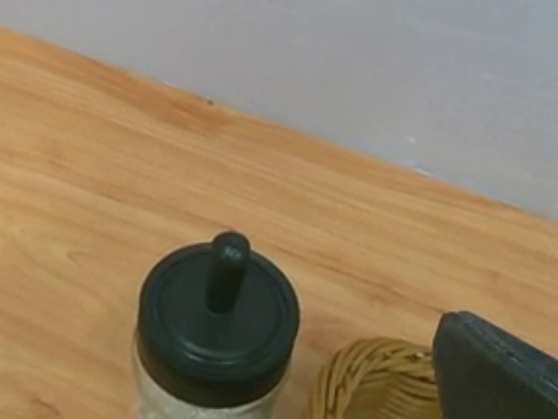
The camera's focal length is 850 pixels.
Which is nearest the camera out of pixel 306,310 and pixel 533,398? Reply in plain English.
Pixel 533,398 is closest.
what is distance of pixel 527,110 to the camera
In inches, please. Roughly is fine. Reply in plain English.
Its depth is about 19 inches.
Find out if pixel 118,269 is farther than 10 inches from the camera
Yes or no?
Yes.
Pixel 510,233 — depth? In inches, please. Roughly is fine. Reply in plain English.
20 inches, roughly.
